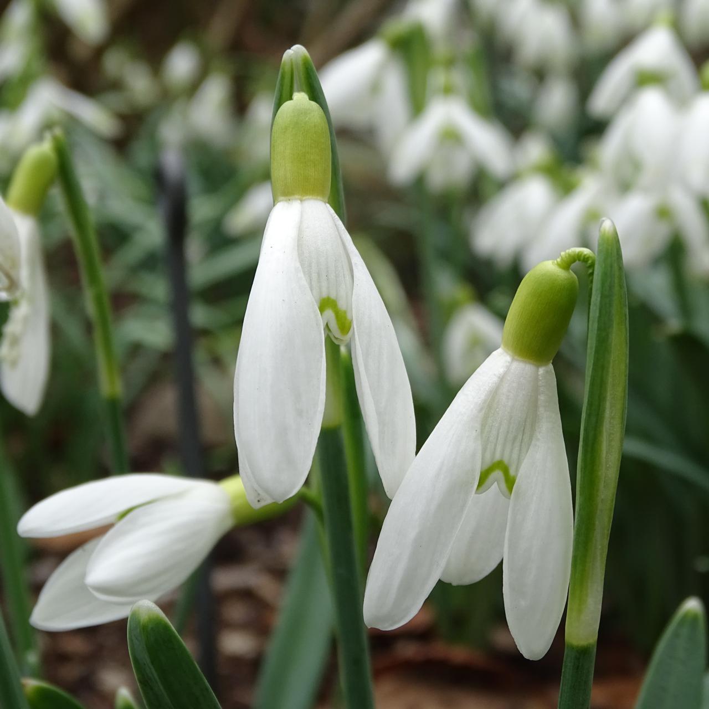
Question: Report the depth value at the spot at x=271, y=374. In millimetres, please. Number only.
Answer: 104

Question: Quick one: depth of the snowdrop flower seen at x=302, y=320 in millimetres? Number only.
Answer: 106

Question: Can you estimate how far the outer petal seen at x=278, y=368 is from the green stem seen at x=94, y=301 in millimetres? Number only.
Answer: 59

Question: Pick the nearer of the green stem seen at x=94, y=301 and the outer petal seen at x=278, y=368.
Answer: outer petal

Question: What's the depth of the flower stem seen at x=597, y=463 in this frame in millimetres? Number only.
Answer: 110

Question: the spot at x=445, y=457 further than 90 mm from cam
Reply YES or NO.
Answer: YES

